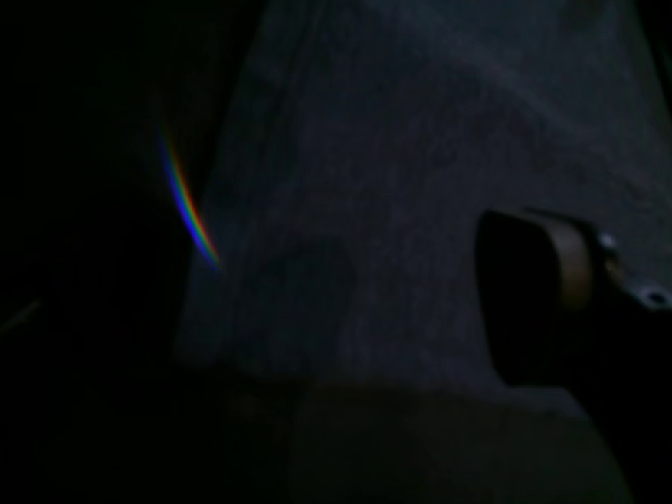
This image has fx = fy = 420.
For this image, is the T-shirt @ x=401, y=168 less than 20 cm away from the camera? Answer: Yes.
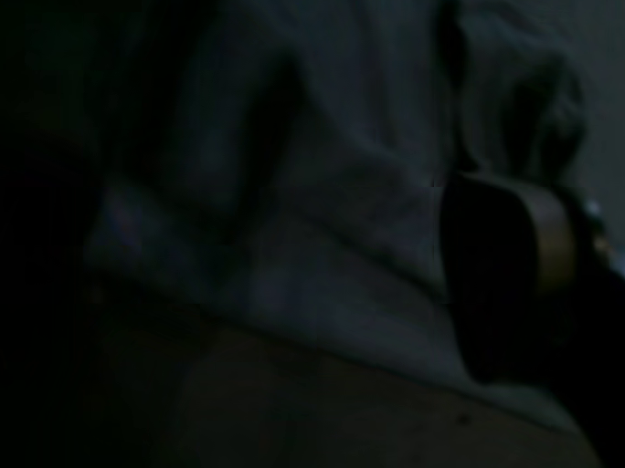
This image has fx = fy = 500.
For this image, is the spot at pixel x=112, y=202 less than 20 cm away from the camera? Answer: Yes.
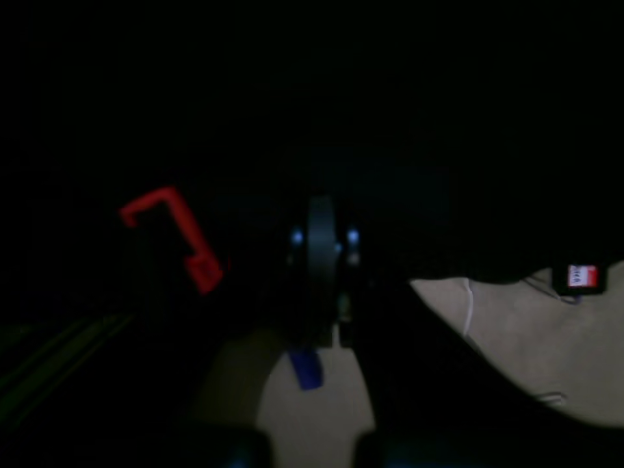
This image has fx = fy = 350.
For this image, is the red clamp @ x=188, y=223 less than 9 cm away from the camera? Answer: No.
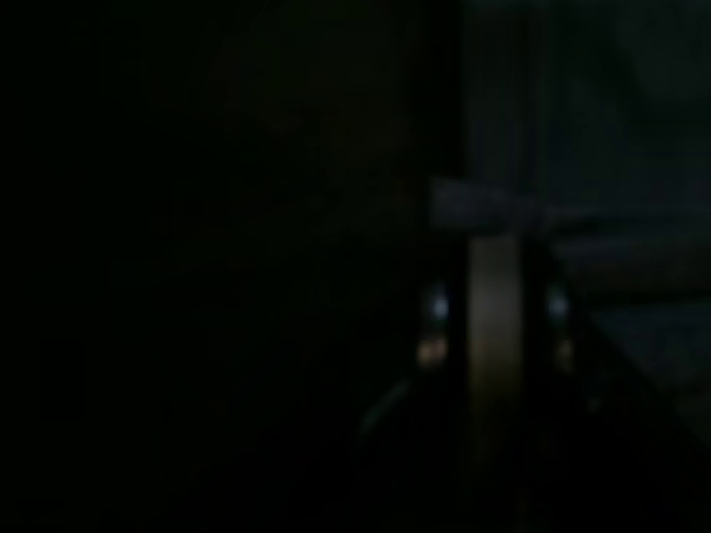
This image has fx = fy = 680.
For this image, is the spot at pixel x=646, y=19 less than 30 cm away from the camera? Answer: Yes.
